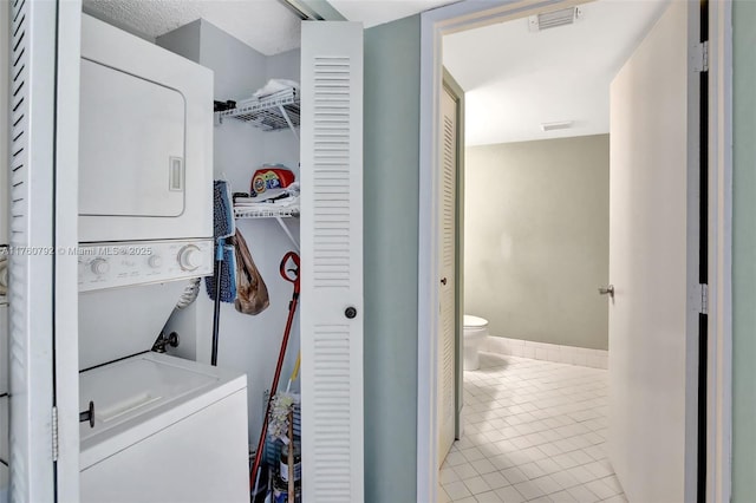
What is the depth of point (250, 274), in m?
1.74
